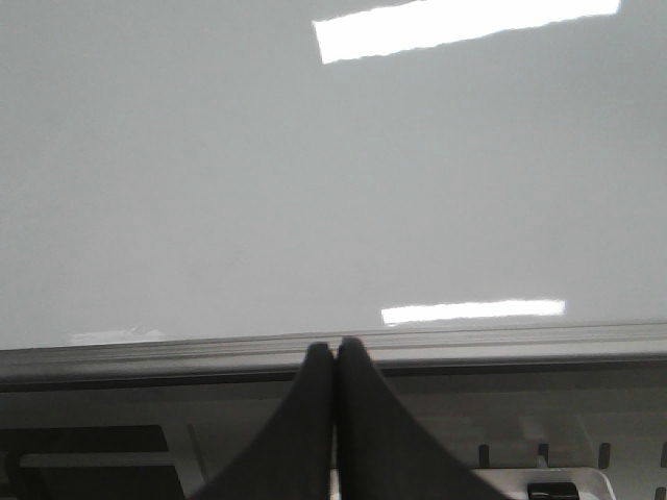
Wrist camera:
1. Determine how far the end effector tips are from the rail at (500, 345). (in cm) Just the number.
18.9
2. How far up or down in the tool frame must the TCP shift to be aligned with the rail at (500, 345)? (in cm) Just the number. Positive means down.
8.3
